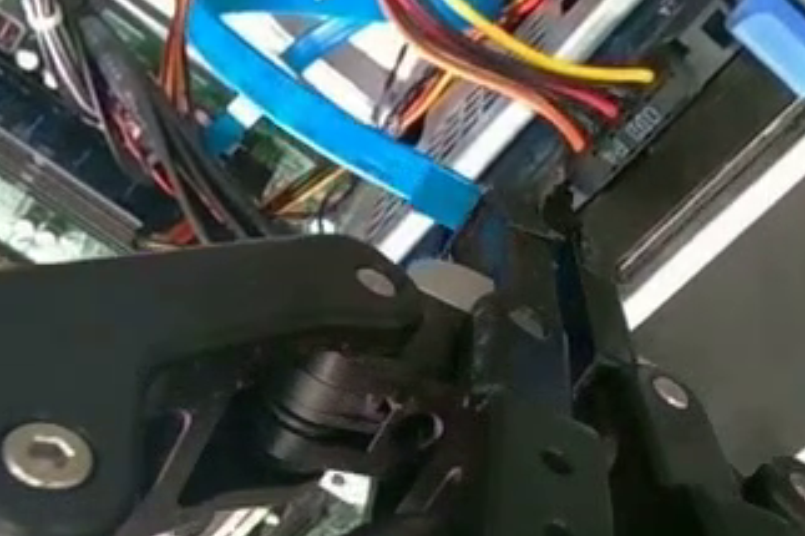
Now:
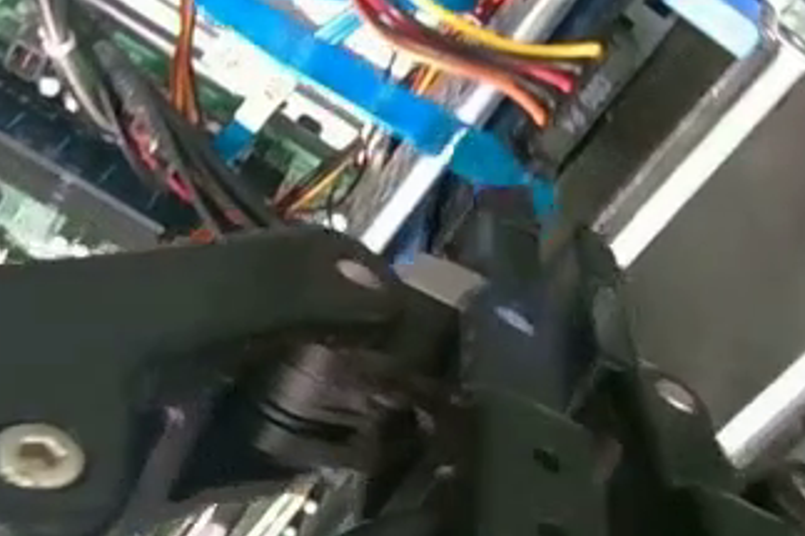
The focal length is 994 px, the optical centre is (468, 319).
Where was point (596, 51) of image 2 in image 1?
[648, 77]
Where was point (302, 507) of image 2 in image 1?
[263, 520]
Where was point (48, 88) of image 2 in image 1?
[26, 61]
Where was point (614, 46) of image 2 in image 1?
[669, 73]
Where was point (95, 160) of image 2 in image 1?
[70, 142]
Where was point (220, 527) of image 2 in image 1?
out of view
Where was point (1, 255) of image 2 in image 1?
out of view
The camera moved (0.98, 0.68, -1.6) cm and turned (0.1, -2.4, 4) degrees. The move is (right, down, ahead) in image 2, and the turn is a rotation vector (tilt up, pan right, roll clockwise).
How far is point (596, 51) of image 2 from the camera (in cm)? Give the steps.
In image 1: (648, 77)
Lens distortion: small
Without the rotation = (648, 77) rotated by (-0.1, 2.4, -4) degrees = (674, 63)
Disparity in x = 674 - 596 = 78 px
Pixels from centre = 674 - 468 = 206 px
Depth = (focal length · move right - pixels from centre · move ahead) / disparity = (994 · 0.98 - 206 · (-1.6)) / 78 = (974.12 - (-329.6)) / 78 = 1303.72 / 78 = 16.7 cm
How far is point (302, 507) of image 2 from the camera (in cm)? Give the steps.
In image 1: (263, 520)
Lens distortion: small
Without the rotation = (263, 520) rotated by (-0.1, 2.4, -4) degrees = (320, 533)
Disparity in y = 533 - 507 = 26 px
Pixels from centre = 533 - 319 = 214 px
Depth = (focal length · move down - pixels from centre · move ahead) / disparity = (994 · 0.68 - 214 · (-1.6)) / 26 = (675.92 - (-342.4)) / 26 = 1018.32 / 26 = 39.2 cm
